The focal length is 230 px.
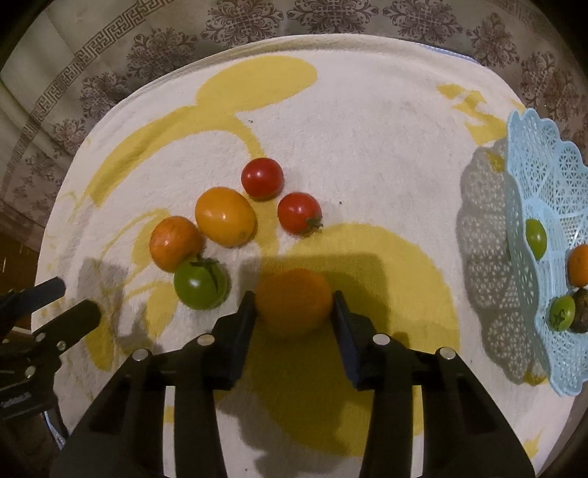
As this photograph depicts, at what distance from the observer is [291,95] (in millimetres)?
189

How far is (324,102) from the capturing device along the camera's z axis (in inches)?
6.98

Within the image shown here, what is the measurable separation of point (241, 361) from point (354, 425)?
0.300 ft

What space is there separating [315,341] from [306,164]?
12.1cm

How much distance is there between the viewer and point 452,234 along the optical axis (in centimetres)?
12.2

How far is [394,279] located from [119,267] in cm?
22.7

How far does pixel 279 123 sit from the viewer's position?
0.582ft

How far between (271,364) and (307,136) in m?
0.167

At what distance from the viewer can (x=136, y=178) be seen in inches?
7.68

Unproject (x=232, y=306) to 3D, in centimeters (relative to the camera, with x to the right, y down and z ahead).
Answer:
(-3.9, 4.3, 13.9)

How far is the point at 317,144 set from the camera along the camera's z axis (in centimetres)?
16.3

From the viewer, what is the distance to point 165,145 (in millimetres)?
200

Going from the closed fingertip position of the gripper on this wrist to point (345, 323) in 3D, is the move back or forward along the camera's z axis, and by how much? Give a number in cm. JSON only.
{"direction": "back", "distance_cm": 4.3}

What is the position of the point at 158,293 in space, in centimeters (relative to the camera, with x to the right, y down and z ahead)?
(-10.3, 4.1, 15.2)

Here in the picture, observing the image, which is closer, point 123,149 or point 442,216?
point 442,216

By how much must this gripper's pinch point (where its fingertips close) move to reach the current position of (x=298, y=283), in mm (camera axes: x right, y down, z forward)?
(2, -17, -24)

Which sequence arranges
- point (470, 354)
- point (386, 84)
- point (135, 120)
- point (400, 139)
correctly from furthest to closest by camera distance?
point (135, 120) → point (386, 84) → point (400, 139) → point (470, 354)

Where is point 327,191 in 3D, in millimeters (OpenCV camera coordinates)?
(25, -34, 150)

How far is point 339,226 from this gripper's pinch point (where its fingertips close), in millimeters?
55

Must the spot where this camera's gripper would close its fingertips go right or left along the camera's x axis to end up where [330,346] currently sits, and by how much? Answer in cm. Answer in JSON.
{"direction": "right", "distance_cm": 2.2}

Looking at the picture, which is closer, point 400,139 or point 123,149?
point 400,139

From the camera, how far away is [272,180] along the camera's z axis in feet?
0.472

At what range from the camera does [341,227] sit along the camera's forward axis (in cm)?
14.1

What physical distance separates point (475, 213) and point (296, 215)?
127mm

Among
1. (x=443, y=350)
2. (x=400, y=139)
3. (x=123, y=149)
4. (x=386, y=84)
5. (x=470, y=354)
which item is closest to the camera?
(x=443, y=350)

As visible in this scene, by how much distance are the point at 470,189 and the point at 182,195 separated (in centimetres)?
23.0

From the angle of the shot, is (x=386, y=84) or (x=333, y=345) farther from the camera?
(x=386, y=84)
